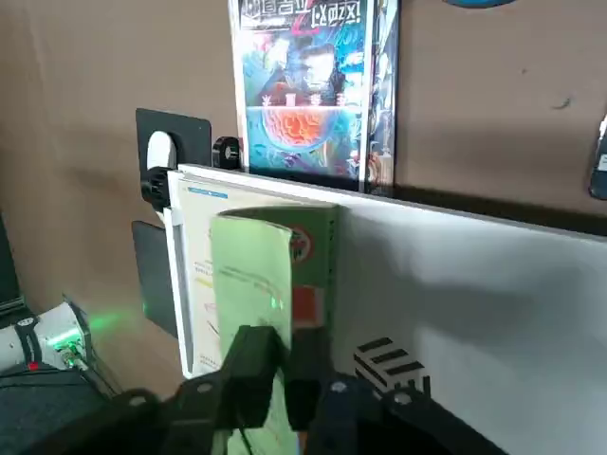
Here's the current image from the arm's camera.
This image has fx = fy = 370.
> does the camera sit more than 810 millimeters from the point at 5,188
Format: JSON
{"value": true}
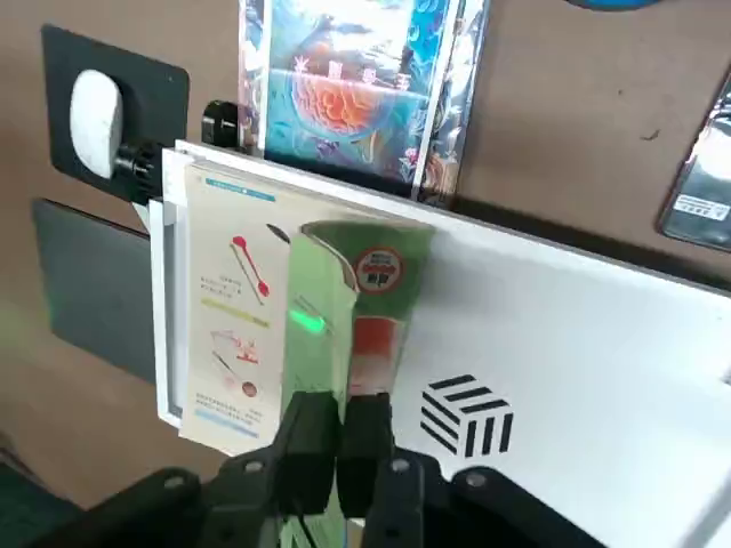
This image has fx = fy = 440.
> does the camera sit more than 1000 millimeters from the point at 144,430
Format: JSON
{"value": false}
